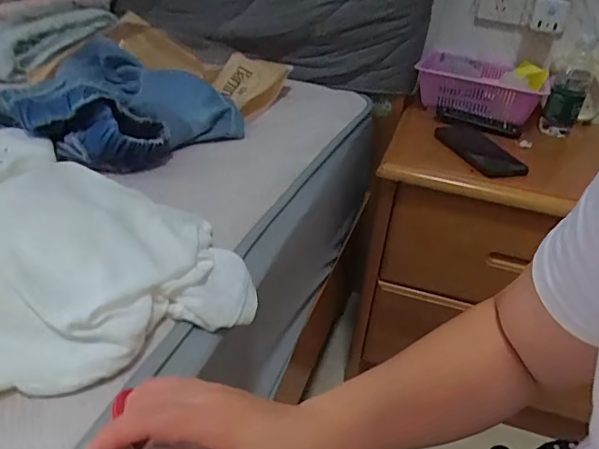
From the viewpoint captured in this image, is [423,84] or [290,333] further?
[423,84]

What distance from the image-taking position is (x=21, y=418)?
0.32 m

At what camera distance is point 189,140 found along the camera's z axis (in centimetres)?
69.0

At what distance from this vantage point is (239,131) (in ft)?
2.40

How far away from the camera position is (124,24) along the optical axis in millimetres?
1264

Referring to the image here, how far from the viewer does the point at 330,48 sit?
41.60 inches

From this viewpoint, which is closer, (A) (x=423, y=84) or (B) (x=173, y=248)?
(B) (x=173, y=248)

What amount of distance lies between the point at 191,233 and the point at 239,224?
0.08 meters

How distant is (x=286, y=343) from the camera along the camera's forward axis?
73.1 centimetres

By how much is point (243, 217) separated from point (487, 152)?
0.54 meters

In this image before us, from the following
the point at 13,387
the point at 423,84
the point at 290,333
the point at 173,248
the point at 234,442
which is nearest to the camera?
the point at 234,442

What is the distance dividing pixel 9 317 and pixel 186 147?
1.237ft

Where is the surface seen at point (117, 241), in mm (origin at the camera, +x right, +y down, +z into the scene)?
(-151, 14, 422)

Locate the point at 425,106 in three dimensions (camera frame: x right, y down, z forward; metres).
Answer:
(0.243, -0.228, 0.943)

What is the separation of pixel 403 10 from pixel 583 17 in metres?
0.32

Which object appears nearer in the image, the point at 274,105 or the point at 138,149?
the point at 138,149

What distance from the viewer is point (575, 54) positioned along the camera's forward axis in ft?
2.80

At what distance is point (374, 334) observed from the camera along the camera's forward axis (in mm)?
933

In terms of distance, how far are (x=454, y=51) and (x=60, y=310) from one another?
0.89 meters

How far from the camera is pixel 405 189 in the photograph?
75.3 cm

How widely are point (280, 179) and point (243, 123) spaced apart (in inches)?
4.55

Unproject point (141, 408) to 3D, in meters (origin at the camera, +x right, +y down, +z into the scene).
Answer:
(-0.086, 0.101, 0.277)

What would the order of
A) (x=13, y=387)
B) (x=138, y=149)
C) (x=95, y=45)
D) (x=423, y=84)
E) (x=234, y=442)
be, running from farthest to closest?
(x=423, y=84) → (x=95, y=45) → (x=138, y=149) → (x=13, y=387) → (x=234, y=442)
